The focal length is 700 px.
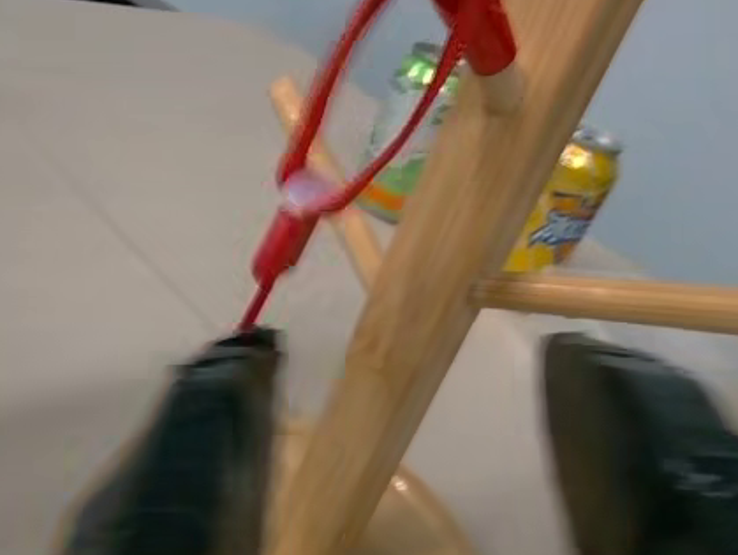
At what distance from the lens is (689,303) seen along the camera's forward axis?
13.3cm

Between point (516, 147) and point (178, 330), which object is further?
point (178, 330)

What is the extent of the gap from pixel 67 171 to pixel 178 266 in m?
0.10

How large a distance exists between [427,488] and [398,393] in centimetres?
10.8

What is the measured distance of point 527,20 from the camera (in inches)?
5.45

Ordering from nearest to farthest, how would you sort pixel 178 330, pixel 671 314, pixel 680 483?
pixel 680 483 → pixel 671 314 → pixel 178 330

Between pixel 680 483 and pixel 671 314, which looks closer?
pixel 680 483

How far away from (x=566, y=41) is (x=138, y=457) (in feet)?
0.37

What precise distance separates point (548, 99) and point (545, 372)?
2.46 inches

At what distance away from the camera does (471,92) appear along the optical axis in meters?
0.15

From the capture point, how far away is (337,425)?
0.19 metres

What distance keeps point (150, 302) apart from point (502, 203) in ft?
0.71

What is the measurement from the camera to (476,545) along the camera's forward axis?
263mm

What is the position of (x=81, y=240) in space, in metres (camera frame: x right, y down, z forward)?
(-0.144, -0.019, 0.343)

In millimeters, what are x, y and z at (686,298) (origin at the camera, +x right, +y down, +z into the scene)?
(60, 4, 133)

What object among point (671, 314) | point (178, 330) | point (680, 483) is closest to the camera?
point (680, 483)

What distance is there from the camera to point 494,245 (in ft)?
0.50

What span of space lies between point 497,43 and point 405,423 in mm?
97

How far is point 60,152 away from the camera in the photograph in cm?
41.2

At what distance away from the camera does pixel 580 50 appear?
135 mm

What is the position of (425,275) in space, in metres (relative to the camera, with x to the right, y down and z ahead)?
(0.013, 0.000, 0.159)

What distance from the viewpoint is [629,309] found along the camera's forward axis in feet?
0.46
